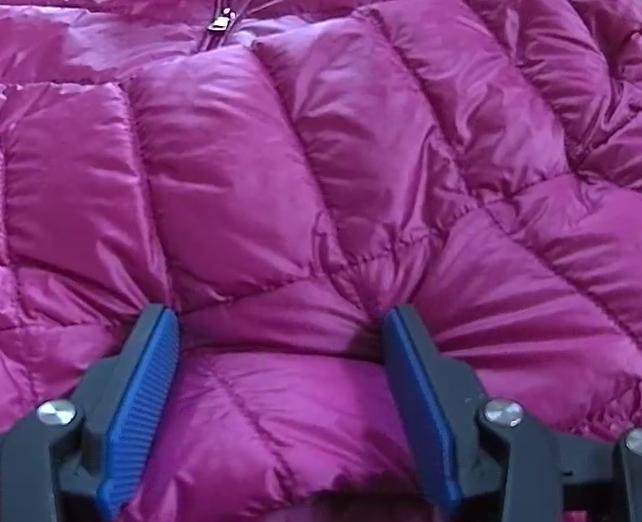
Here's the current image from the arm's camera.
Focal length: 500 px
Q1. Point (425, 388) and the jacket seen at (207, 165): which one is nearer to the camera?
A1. point (425, 388)

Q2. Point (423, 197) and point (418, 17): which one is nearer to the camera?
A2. point (423, 197)

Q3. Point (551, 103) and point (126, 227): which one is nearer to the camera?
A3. point (126, 227)

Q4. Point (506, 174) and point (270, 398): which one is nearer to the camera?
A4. point (270, 398)

